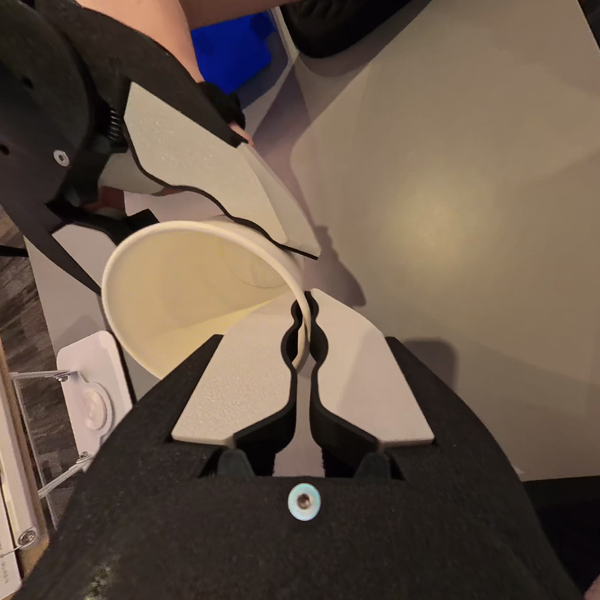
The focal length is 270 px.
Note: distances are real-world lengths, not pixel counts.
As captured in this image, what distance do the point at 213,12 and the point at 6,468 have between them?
431 mm

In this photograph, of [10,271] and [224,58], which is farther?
[10,271]

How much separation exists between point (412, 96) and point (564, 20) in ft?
0.342

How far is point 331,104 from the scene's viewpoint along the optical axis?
0.896ft

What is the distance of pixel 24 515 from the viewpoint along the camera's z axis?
0.891ft

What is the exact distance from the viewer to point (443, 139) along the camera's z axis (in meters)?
0.232

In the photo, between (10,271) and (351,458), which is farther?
(10,271)

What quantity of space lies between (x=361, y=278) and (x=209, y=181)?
7.12 inches

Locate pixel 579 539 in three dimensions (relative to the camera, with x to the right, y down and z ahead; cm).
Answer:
(20.0, 17.1, 18.4)

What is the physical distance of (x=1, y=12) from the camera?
9.2cm

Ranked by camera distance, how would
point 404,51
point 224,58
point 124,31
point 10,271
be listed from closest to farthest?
point 124,31 < point 404,51 < point 224,58 < point 10,271

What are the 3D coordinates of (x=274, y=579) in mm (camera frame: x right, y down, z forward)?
(-4, 41, 39)

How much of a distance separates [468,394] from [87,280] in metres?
0.284

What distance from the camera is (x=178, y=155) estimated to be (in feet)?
0.365

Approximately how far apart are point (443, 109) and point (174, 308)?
0.263m

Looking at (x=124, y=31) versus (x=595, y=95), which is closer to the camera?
(x=124, y=31)

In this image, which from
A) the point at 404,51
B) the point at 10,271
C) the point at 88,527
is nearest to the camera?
the point at 88,527

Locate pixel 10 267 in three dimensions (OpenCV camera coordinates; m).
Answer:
(-2.051, -0.228, 2.031)

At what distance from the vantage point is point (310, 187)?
11.20 inches

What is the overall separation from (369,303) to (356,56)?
230 mm

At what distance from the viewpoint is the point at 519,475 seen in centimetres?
21.4

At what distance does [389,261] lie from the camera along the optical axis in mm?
254

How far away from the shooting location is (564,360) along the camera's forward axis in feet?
0.659
